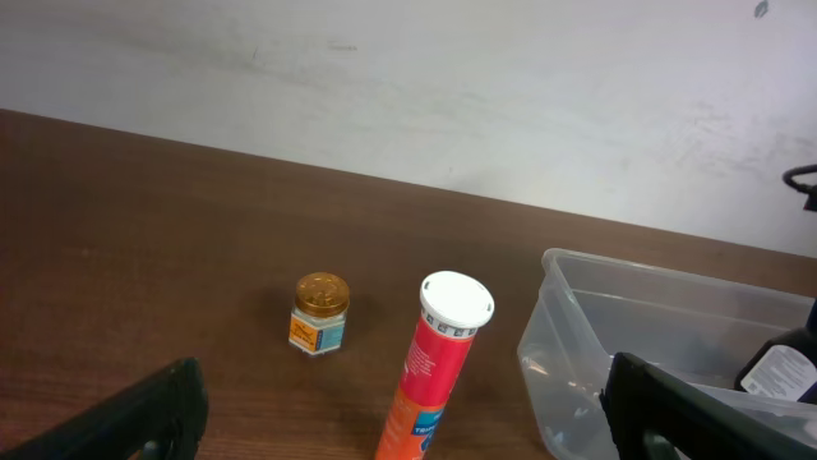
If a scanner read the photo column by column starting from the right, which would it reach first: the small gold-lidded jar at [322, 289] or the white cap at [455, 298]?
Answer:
the white cap
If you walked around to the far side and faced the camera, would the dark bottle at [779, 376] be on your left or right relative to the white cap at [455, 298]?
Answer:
left
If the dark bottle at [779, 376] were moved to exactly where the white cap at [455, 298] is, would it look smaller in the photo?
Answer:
no
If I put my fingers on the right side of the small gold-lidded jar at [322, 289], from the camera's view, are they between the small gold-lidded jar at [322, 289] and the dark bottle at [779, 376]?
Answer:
yes
